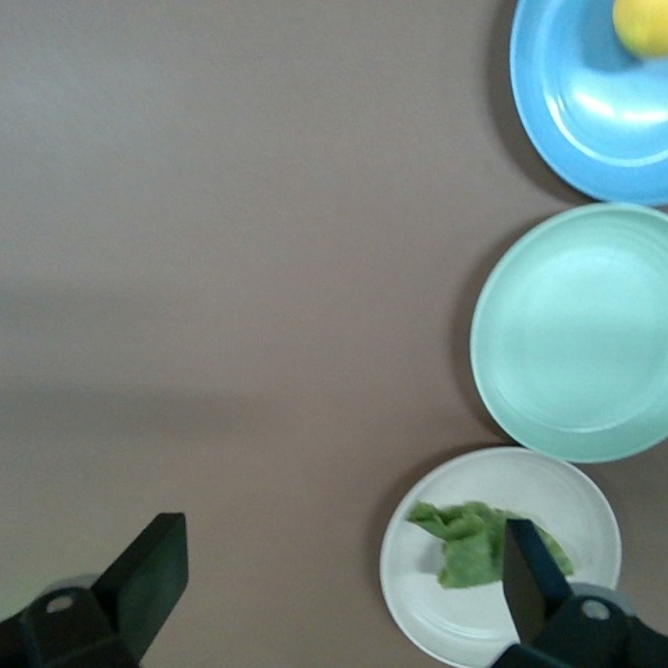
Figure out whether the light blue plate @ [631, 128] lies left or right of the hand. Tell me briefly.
My answer: right.

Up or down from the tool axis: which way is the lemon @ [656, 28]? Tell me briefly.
Go up.

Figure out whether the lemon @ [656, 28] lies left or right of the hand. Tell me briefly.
My answer: right.

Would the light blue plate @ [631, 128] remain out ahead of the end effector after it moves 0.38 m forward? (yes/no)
No.

